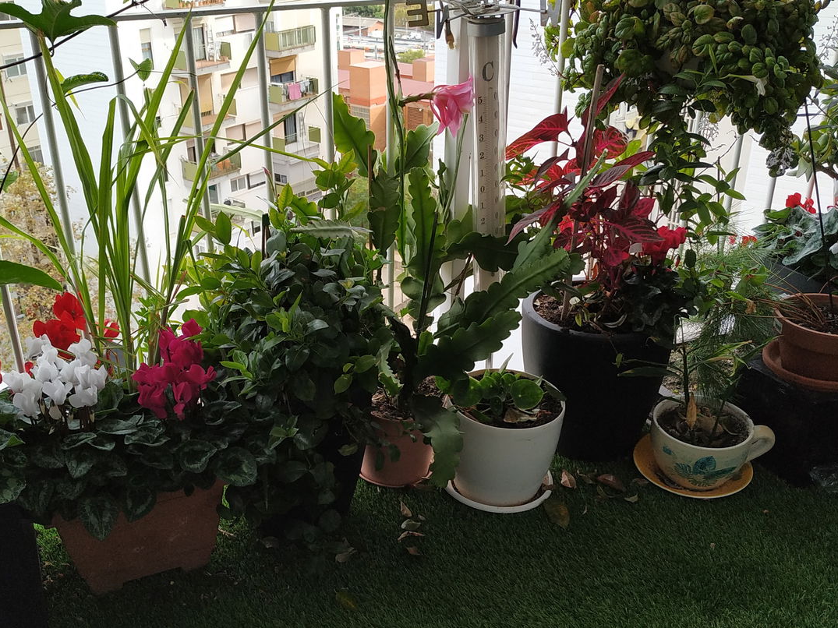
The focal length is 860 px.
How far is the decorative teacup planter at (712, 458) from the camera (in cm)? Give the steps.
Edge pixels: (650, 440), (775, 440)
Physical size ≈ 25.2 cm
Apparent size = 775 − 650 = 125 px
Distance from the camera = focal length × physical size / apparent size = 860 × 25.2 / 125 = 173.4 cm
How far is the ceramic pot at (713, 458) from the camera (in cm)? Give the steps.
Edge pixels: (650, 442), (774, 442)
Physical size ≈ 25.1 cm
Apparent size = 774 − 650 = 124 px
Distance from the camera = focal length × physical size / apparent size = 860 × 25.1 / 124 = 174.1 cm
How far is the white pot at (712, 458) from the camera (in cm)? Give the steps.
Edge pixels: (650, 442), (774, 442)
Physical size ≈ 25.0 cm
Apparent size = 774 − 650 = 124 px
Distance from the camera = focal length × physical size / apparent size = 860 × 25.0 / 124 = 173.4 cm
